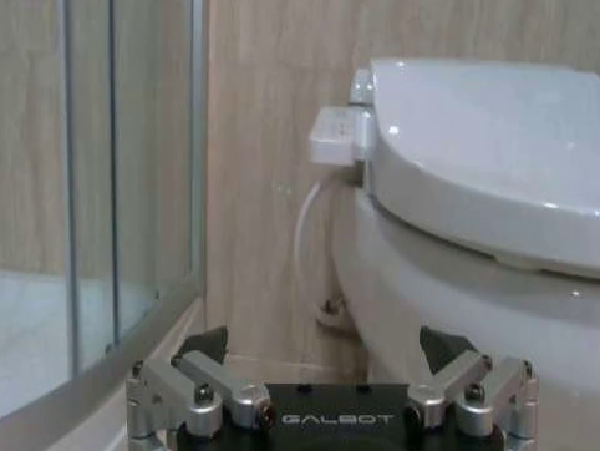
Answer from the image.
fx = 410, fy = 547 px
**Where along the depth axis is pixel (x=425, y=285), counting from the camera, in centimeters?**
45.4 centimeters

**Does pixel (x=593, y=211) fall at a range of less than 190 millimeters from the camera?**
no

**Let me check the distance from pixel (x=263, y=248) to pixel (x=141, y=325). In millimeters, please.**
372 millimeters

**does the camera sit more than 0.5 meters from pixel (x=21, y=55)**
yes

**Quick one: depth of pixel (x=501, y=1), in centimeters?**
97.5 centimeters

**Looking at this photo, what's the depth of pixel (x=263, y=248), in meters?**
1.096 meters

